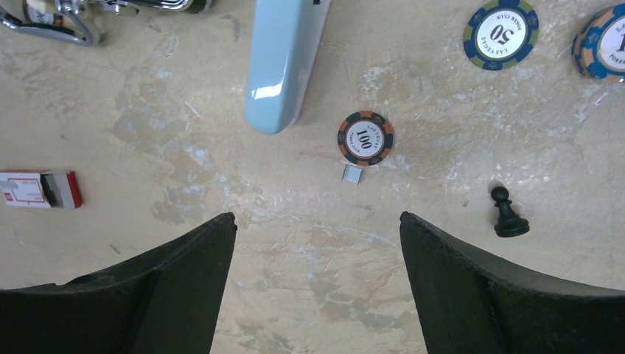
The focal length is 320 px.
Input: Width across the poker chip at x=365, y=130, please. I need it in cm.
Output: Roughly 4.0 centimeters.
